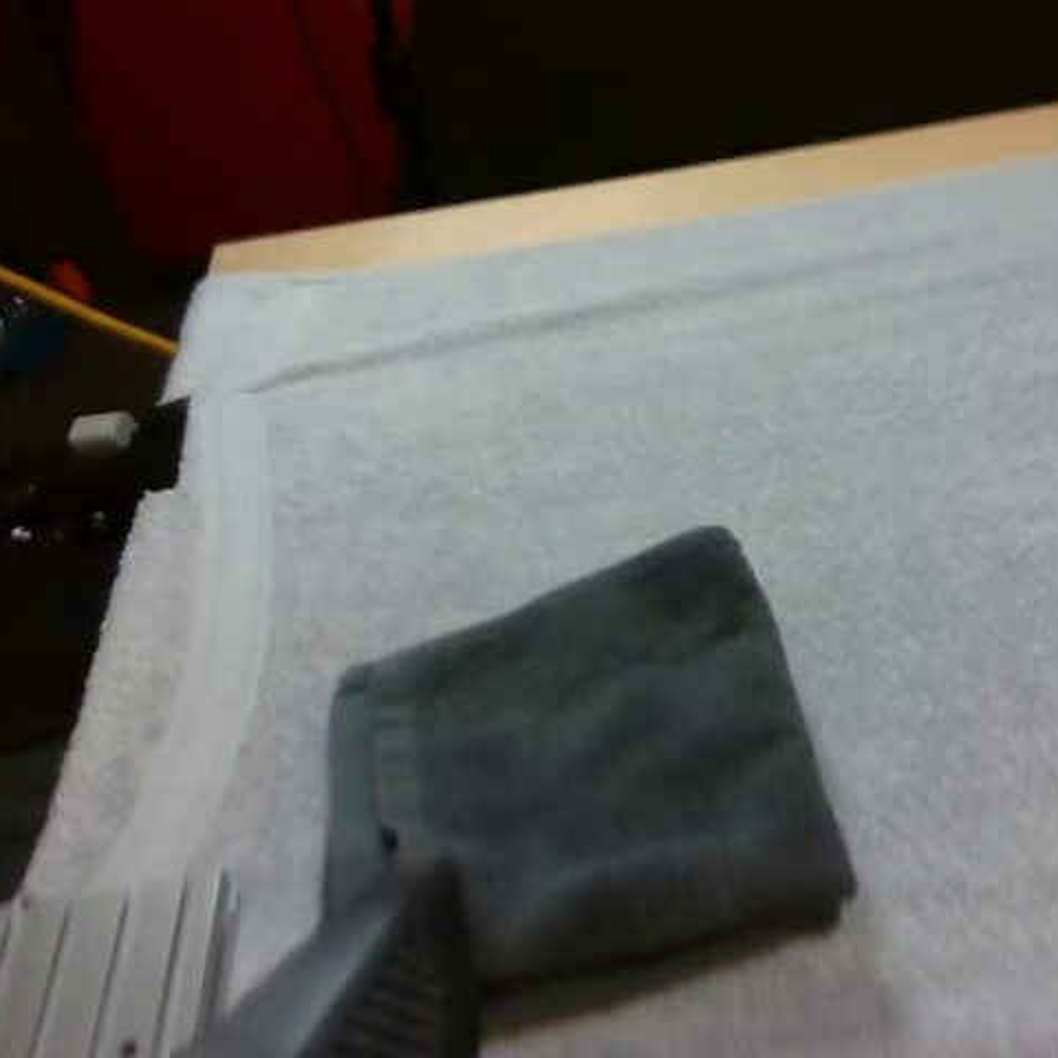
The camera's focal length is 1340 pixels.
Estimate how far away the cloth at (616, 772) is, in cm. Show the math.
Real size ≈ 14.7 cm
Opposite edges: (328, 863), (799, 715)
Apparent size = √((799 − 328)² + (863 − 715)²) = 494 px
Depth = focal length × real size / apparent size = 1340 × 14.7 / 494 = 39.9 cm
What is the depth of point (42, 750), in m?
0.466
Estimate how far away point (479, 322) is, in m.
0.571
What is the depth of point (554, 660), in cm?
44.4
